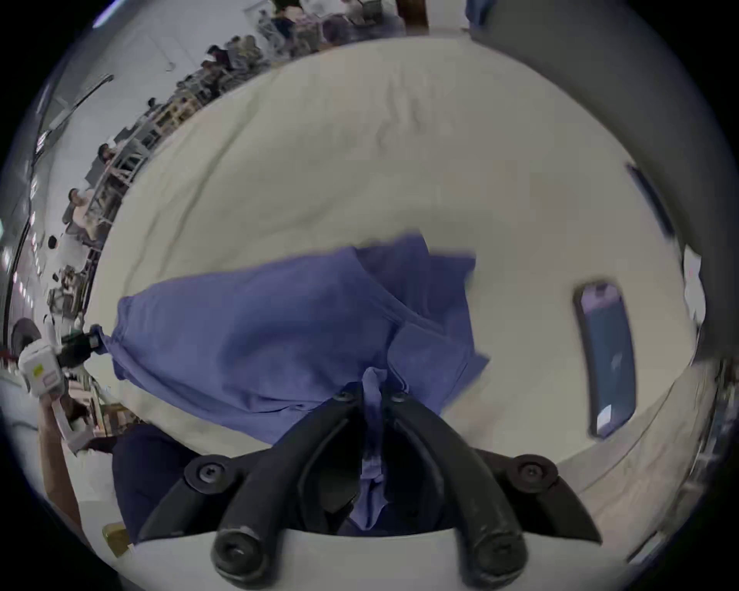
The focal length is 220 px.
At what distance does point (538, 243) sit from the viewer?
0.543ft

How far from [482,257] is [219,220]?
0.34 meters

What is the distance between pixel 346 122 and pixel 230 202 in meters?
0.22

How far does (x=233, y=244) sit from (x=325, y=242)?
0.435 feet

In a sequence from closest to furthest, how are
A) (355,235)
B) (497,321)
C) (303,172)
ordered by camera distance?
(497,321) → (355,235) → (303,172)

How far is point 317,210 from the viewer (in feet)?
0.74

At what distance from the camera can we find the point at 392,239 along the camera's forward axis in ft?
0.65

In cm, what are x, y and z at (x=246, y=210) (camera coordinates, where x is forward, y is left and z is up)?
(25.3, 16.6, 11.6)

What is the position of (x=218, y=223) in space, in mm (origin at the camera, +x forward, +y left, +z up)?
(261, 222, 106)

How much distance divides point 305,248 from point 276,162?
183mm

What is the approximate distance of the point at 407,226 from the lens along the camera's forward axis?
0.20 meters

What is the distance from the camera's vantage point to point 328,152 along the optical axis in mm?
256

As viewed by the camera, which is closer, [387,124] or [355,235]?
[355,235]

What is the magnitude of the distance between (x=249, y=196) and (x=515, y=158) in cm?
36.3

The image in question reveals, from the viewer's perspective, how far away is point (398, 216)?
203mm

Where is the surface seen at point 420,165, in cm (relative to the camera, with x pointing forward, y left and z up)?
(22.0, -5.9, 15.0)

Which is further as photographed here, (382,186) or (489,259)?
(382,186)

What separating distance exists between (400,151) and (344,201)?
0.10 metres

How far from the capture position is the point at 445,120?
24.2cm

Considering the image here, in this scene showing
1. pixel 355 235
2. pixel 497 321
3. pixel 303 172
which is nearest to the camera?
pixel 497 321

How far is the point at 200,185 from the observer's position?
12.45 inches

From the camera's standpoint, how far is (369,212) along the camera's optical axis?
211 mm

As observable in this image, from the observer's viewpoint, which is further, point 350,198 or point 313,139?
point 313,139
